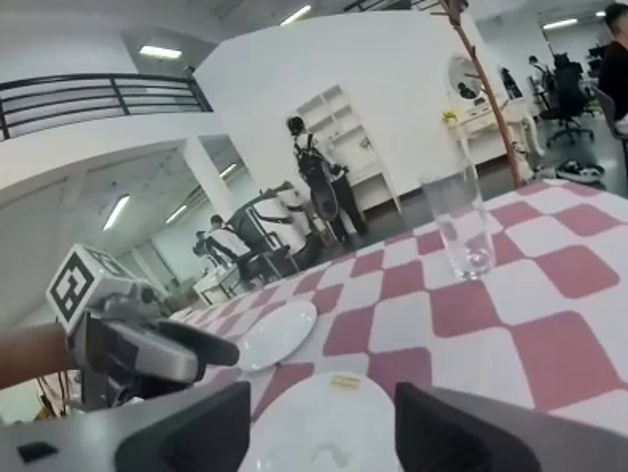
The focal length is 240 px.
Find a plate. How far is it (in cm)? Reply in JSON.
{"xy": [287, 326], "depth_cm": 39.0}
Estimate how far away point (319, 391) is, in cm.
23.1
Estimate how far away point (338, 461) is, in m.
0.158
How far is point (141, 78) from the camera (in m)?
2.535
